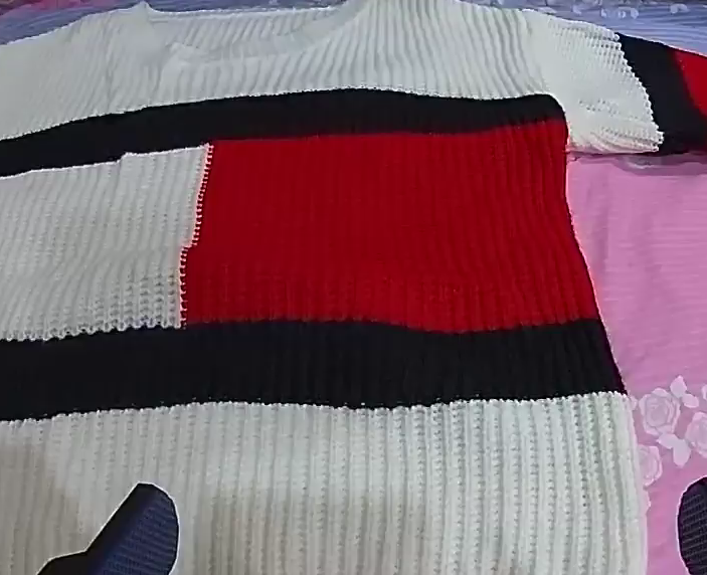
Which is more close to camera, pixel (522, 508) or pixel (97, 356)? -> Pixel (522, 508).
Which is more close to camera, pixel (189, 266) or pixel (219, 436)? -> Pixel (219, 436).
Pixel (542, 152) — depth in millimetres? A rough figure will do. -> Roughly 359 mm.
